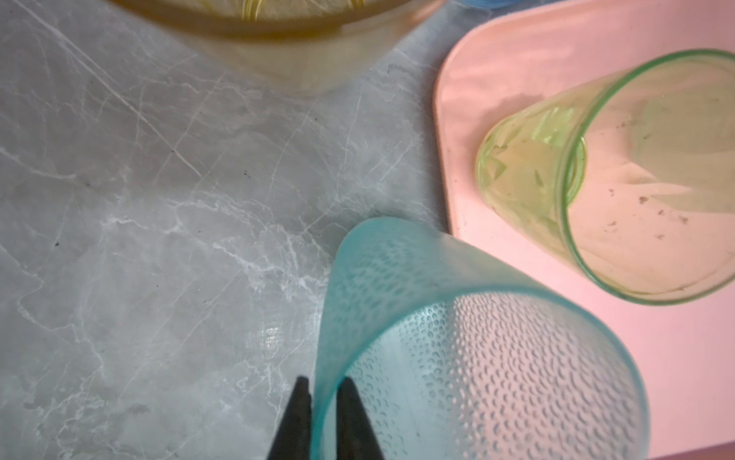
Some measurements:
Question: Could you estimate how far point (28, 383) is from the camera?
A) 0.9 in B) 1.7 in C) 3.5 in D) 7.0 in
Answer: D

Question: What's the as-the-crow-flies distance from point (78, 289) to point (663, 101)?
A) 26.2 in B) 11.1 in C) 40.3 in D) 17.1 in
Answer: B

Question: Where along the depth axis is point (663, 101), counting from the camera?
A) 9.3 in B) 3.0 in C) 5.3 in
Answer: C

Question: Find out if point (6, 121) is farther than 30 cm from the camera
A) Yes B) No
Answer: B

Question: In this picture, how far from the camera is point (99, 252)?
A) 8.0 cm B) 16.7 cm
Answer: B

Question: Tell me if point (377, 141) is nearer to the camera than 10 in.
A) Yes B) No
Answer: A

